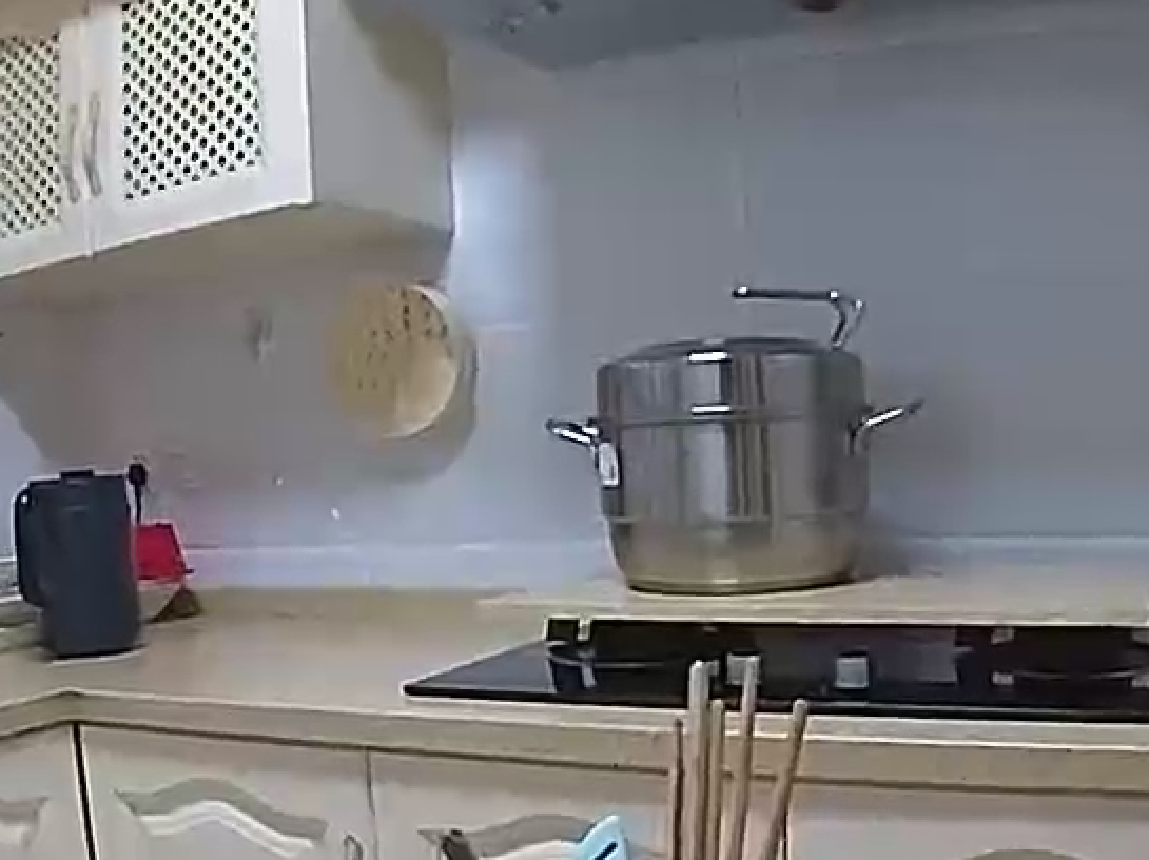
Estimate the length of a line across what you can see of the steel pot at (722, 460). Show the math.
Actual size ≈ 29.3 cm
Edges: (609, 539), (867, 388)
Size in the image = √((867 − 609)² + (539 − 388)²) = 299 px
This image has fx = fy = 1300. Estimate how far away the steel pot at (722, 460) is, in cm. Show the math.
Distance from the camera = focal length × actual size / size in the image = 1300 × 29.3 / 299 = 127.4 cm
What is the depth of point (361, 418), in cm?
179.8
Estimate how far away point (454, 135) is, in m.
1.680
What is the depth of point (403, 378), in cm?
175.7
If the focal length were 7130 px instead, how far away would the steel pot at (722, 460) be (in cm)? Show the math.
Distance from the camera = focal length × actual size / size in the image = 7130 × 29.3 / 299 = 698.7 cm
